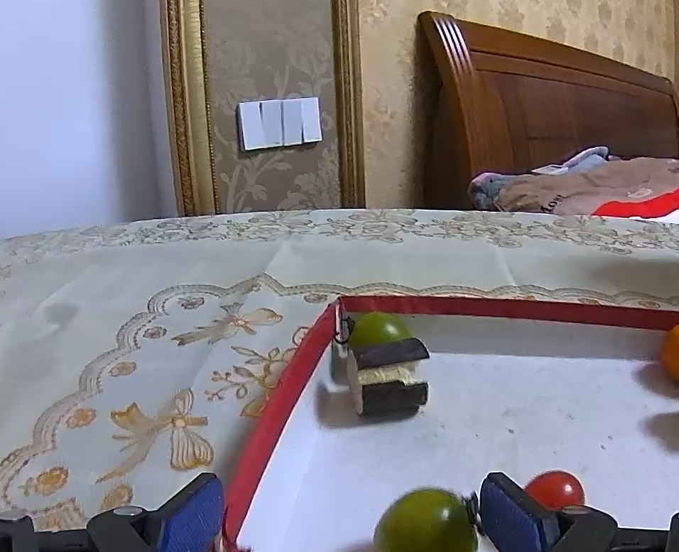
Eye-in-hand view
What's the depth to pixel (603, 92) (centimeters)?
approximately 165.6 cm
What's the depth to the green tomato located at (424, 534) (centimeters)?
approximately 14.9 cm
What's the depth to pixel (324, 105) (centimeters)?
approximately 105.0 cm
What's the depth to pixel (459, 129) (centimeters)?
approximately 120.3 cm
